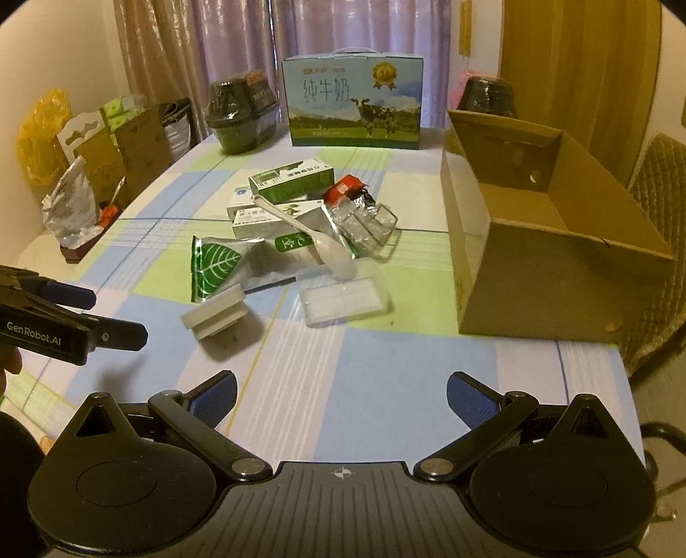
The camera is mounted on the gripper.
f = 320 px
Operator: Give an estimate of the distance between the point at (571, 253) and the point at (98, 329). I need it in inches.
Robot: 13.1
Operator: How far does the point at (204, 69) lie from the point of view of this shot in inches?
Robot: 50.1
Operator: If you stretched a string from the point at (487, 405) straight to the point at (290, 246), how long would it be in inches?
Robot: 11.4
